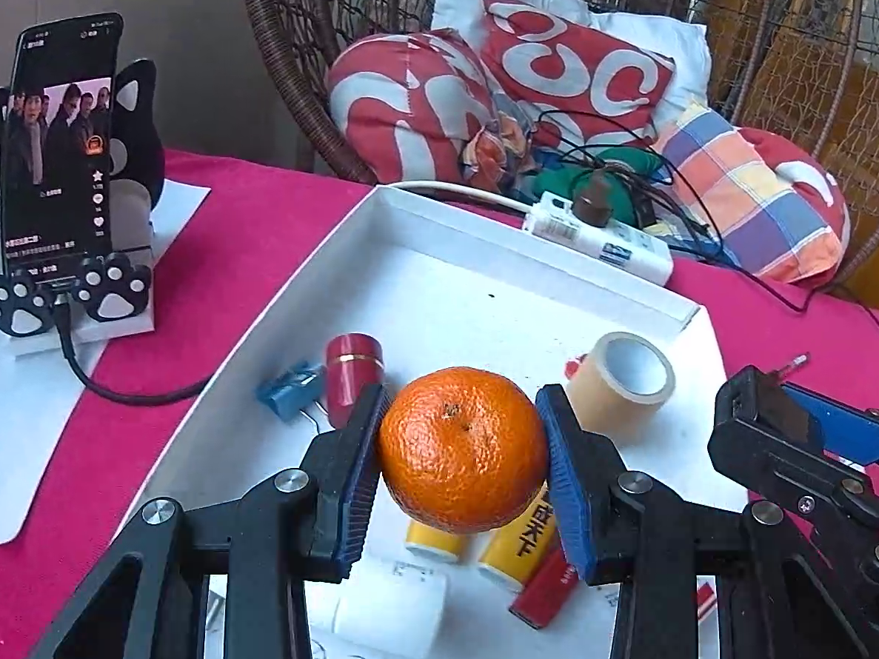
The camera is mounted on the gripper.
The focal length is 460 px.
> Which one is closer up, the white tray or the mandarin?
Options: the white tray | the mandarin
the mandarin
> Would you mind estimating how wide the mandarin is?
Options: 0.02 m | 0.04 m
0.04 m
> Straight-line distance, the white tray at (466,278) to the mandarin at (463,446)?
Options: 0.11 m | 0.23 m | 0.48 m
0.23 m
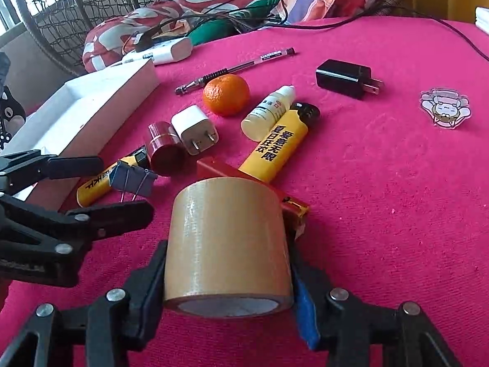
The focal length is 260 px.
> Would you mind estimating how wide the tape roll is?
Options: 0.15 m | 0.05 m | 0.09 m
0.05 m
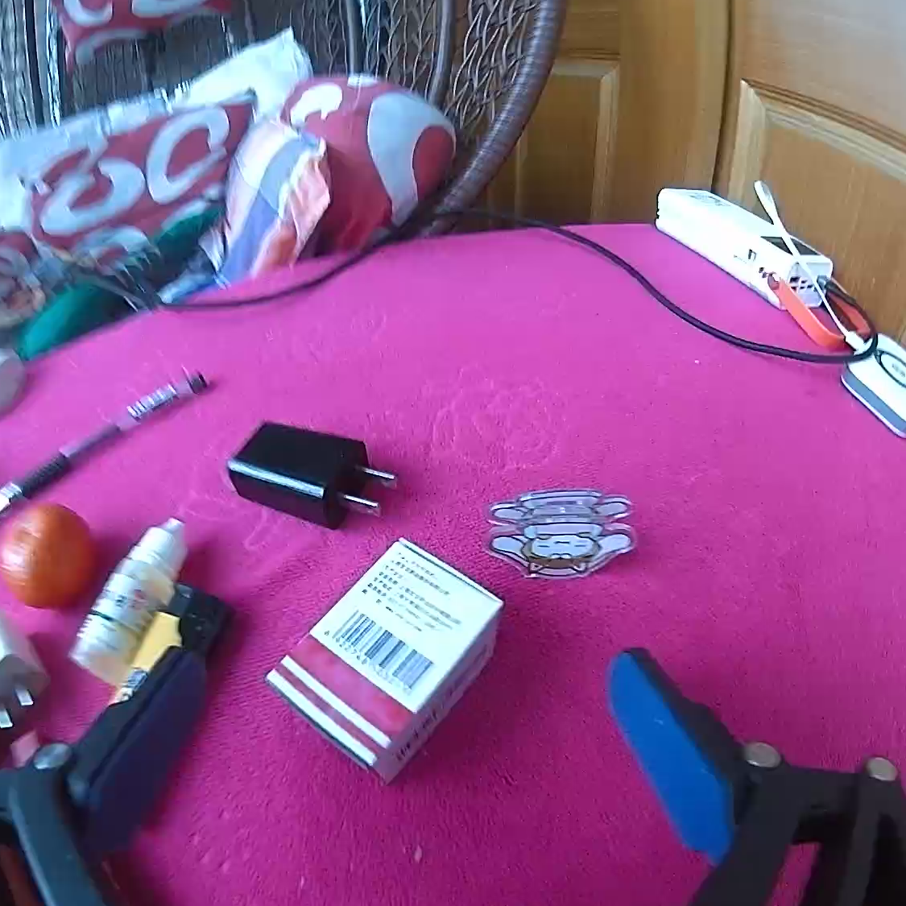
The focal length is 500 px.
> Would you mind estimating how wide the black charger plug is?
Options: 0.03 m | 0.05 m
0.03 m
